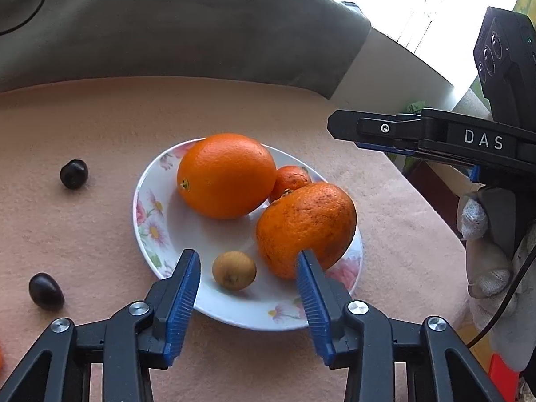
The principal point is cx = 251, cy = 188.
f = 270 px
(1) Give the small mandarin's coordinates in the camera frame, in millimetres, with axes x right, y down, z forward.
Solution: (33, -7, 219)
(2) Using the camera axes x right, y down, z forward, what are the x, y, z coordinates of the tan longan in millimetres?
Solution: (-9, 50, 159)
